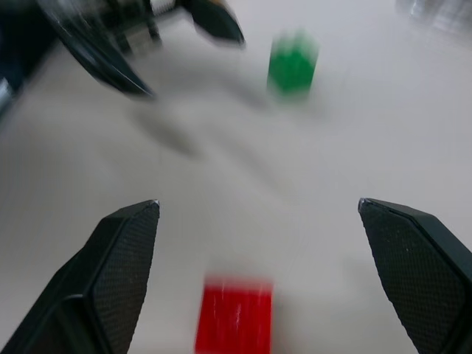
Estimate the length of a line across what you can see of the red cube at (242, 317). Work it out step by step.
True size ≈ 3.2 cm
Endpoints: (199, 317), (271, 317)
Apparent size = 271 - 199 = 72 px
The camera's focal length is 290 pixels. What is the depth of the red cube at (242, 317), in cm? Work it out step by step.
Depth = focal length × true size / apparent size = 290 × 3.2 / 72 = 12.9 cm
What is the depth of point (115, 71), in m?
0.161
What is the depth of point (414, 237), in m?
0.072
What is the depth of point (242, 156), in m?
0.236
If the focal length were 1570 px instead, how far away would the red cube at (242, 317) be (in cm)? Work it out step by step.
Depth = focal length × true size / apparent size = 1570 × 3.2 / 72 = 69.8 cm
